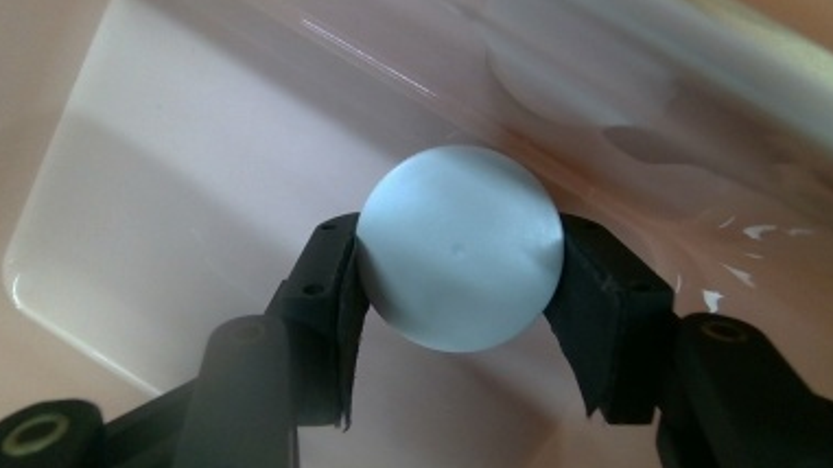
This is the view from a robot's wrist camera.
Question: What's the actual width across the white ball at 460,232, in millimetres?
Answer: 38 millimetres.

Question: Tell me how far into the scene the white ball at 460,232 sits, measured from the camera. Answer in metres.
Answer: 0.09 metres.

